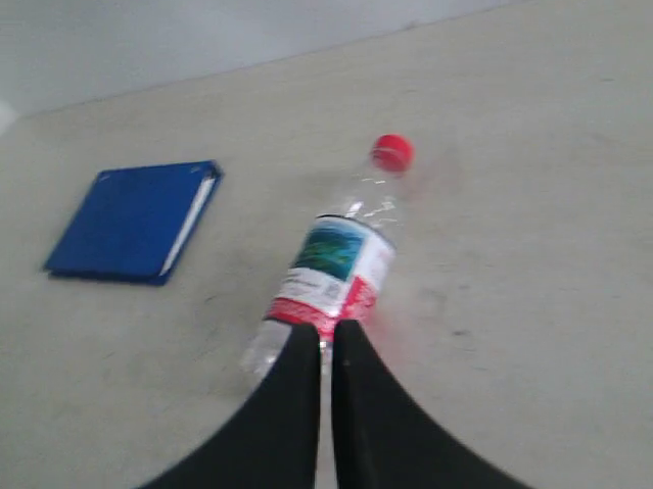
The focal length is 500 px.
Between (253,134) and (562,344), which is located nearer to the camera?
(562,344)

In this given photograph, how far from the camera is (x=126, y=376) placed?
44.2 centimetres

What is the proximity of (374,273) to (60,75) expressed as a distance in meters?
0.747

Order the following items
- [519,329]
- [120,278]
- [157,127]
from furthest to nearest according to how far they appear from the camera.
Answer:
[157,127], [120,278], [519,329]

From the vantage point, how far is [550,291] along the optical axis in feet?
1.067

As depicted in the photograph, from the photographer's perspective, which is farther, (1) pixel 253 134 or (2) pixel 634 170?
(1) pixel 253 134

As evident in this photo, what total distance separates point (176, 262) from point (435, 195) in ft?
0.866

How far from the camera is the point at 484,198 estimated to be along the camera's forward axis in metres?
0.391

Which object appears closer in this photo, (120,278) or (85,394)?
(85,394)

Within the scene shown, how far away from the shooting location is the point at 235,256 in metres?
0.474

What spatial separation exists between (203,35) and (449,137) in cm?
40.6

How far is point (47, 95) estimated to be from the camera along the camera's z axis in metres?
0.891

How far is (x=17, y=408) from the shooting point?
0.475 m

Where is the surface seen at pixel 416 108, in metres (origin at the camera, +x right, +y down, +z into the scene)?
(0.089, -0.134, 0.493)

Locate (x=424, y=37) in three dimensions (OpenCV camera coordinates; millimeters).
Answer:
(111, -235, 564)

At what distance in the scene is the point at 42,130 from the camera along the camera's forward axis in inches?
35.44

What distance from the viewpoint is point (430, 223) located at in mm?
400

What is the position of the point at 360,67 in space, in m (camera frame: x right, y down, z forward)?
(0.039, -0.207, 0.582)

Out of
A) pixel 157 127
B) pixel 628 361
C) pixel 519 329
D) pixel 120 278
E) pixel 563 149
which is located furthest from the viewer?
pixel 157 127

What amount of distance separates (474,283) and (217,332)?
21.4 centimetres

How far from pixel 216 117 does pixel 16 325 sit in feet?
1.097

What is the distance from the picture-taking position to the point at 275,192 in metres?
0.508

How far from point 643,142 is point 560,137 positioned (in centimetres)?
5.6
